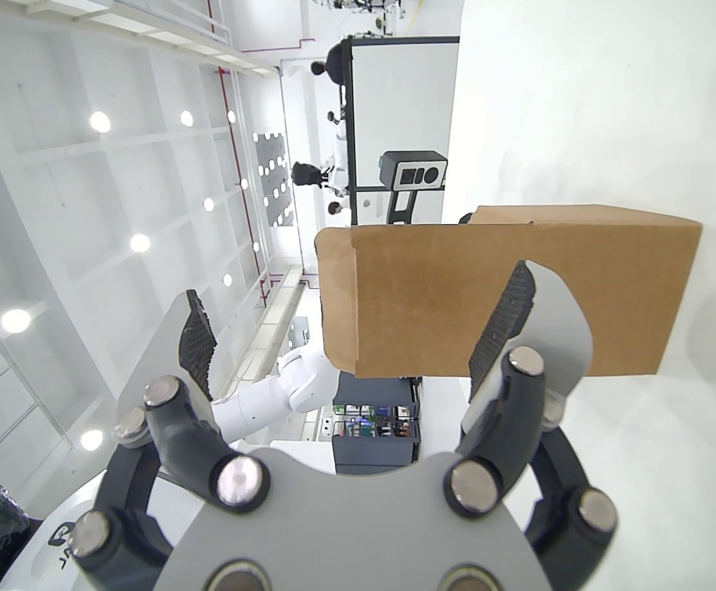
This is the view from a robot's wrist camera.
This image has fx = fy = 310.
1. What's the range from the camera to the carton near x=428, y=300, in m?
0.13
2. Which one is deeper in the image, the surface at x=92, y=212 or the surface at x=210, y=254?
surface at x=210, y=254
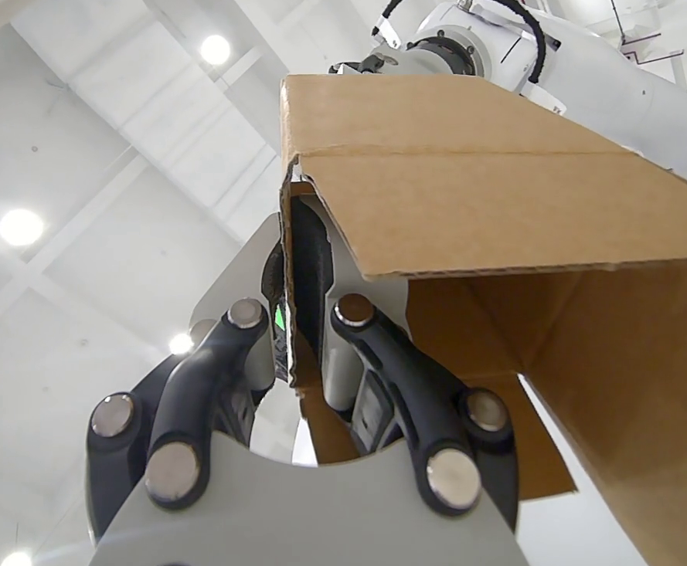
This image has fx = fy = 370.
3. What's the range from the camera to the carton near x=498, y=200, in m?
0.10
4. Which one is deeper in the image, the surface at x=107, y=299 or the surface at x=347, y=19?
surface at x=347, y=19
